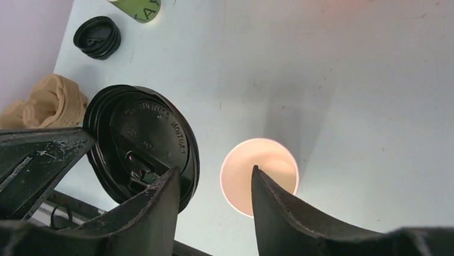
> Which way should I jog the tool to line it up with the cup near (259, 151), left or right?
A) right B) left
A
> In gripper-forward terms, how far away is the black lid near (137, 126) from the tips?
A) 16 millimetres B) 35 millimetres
B
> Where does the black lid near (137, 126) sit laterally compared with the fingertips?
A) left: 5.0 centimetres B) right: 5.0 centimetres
A
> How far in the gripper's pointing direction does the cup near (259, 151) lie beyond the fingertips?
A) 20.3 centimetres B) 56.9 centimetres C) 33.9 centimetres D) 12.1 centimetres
D
